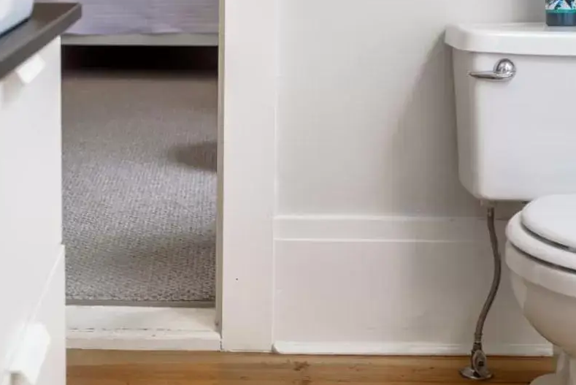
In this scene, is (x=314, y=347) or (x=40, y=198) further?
(x=314, y=347)

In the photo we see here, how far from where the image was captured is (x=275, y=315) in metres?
2.55

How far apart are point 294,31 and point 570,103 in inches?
22.6

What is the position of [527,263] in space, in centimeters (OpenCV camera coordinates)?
(40, 12, 202)

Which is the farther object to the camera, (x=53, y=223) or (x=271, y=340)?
(x=271, y=340)

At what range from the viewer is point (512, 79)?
2271mm

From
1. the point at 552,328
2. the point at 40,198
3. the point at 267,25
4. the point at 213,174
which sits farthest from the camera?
the point at 213,174

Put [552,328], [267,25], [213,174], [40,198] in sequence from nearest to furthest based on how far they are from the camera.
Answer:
1. [40,198]
2. [552,328]
3. [267,25]
4. [213,174]

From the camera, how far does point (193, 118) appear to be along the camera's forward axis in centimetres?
488

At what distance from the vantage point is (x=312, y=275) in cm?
254

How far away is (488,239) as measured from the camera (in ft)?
8.34

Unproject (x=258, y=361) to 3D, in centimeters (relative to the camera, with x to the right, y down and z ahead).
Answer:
(-6, 36, 248)

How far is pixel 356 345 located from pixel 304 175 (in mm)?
380

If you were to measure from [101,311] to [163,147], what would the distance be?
1.75m

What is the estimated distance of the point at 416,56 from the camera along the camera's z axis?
2479 mm

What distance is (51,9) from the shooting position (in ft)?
5.57

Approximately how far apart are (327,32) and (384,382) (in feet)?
2.39

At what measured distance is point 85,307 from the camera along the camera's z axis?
2621mm

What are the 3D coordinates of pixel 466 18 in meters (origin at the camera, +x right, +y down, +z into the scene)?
(0.37, -0.36, 2.47)

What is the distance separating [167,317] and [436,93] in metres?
0.76

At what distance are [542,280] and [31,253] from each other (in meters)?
0.89

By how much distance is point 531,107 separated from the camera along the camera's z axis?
228 cm

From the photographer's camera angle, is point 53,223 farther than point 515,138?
No
